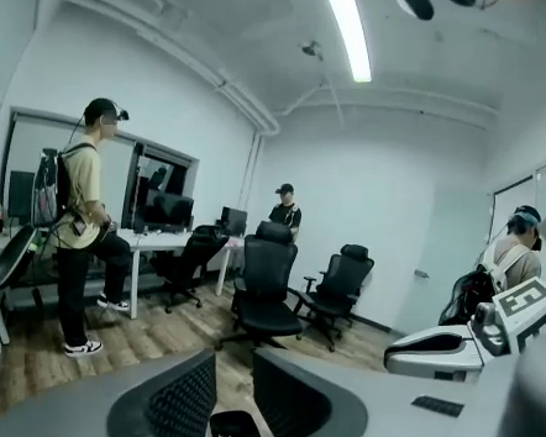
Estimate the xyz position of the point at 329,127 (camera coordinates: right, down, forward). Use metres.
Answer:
(1.003, -1.600, 3.247)

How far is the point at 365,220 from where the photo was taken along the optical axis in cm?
281.0

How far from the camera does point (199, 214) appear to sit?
263.5 centimetres

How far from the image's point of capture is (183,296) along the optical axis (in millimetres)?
2015

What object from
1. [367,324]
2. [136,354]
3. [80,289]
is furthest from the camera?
[367,324]

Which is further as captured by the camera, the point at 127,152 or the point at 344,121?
the point at 344,121

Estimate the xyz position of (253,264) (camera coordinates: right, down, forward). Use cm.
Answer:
(-17.0, 42.1, 166.0)

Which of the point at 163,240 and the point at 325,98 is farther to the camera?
the point at 325,98

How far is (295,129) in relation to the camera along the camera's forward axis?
3.522 m

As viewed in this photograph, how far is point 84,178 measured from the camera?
728mm

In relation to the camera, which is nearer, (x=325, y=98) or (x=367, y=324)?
(x=367, y=324)

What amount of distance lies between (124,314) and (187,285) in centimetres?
72.0

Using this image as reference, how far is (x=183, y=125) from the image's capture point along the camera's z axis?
7.095 ft

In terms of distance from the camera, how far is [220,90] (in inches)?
93.67

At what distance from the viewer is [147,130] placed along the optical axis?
1770 millimetres

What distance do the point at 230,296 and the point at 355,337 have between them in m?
1.794

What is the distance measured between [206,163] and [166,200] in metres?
0.994

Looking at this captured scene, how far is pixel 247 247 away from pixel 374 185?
2.259 m

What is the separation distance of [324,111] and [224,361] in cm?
397.9

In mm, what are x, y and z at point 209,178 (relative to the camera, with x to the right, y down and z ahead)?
(-933, -627, 2718)

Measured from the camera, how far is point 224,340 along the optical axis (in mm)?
1320

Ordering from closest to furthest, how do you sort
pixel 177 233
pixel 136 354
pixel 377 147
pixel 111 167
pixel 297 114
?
1. pixel 136 354
2. pixel 111 167
3. pixel 177 233
4. pixel 377 147
5. pixel 297 114

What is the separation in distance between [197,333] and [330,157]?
3198mm
